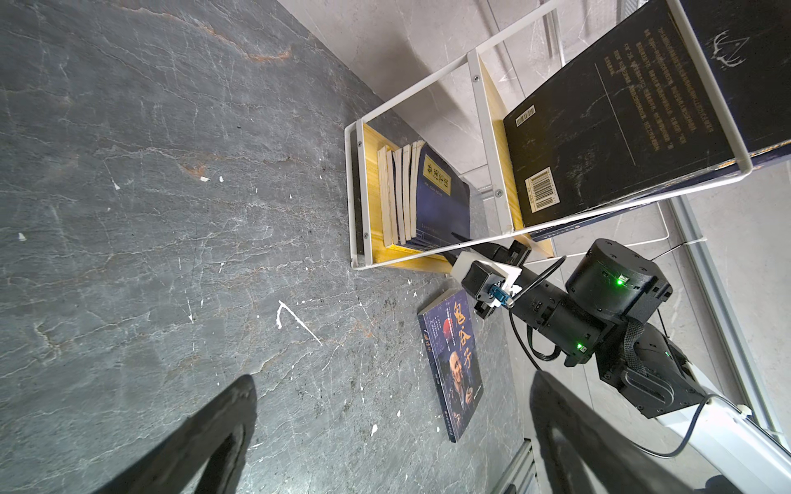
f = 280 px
Q: If the robot pushed the top book at pixel (616, 134) sideways toward the navy book at pixel (446, 321), would it push to the left or right, as seen by the camera?
(1) left (2) right
A: 1
Q: Which side should I shove the barcode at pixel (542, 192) from, left or right, so it slides out of the frame across the more distant side edge?
(1) left (2) right
A: 2
Q: Measuring horizontal pixel position from the image's left edge, is the top book at pixel (616, 134) farther from that edge than the navy book at pixel (446, 321)?
(1) yes (2) no
A: 1
Q: If grasping right here misses the barcode, should the retry be further to the left or right in the camera view?
(1) left (2) right
A: 2
